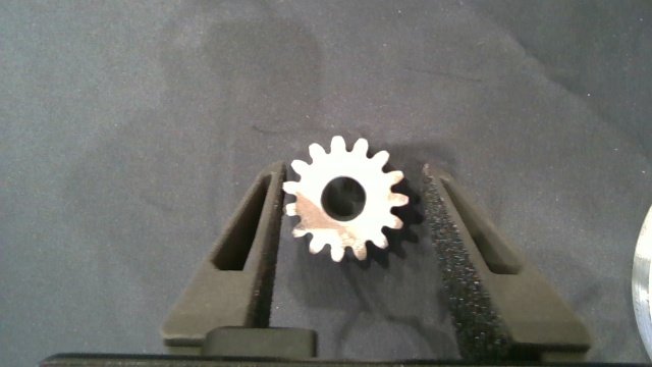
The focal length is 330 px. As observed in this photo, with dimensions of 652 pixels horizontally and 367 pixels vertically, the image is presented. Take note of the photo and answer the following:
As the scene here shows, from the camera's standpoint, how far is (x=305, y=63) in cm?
13.5

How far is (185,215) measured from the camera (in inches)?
5.53

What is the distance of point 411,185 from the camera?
0.13 metres

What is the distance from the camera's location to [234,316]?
6.5cm

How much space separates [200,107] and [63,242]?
0.09 metres

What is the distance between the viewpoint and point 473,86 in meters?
0.13

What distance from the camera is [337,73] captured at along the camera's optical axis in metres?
0.13

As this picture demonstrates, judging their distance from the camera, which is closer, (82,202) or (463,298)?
(463,298)

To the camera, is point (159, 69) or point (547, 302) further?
point (159, 69)

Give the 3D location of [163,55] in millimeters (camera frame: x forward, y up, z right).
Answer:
(140, 55, -69)

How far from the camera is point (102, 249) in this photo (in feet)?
0.47

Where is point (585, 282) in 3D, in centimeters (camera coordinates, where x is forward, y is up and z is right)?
(12.8, -3.9, 10.1)

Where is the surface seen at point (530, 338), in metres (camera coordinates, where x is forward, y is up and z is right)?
(0.063, -0.030, 0.039)

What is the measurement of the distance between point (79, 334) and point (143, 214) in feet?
0.20

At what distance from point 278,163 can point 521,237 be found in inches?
3.89

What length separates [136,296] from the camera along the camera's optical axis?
14.3 cm

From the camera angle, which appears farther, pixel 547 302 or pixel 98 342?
pixel 98 342

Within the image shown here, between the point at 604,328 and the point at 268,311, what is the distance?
0.439ft

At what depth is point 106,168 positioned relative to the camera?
0.14 metres

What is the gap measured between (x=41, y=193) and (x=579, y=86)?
0.23m

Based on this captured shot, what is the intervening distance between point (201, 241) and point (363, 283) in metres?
0.07
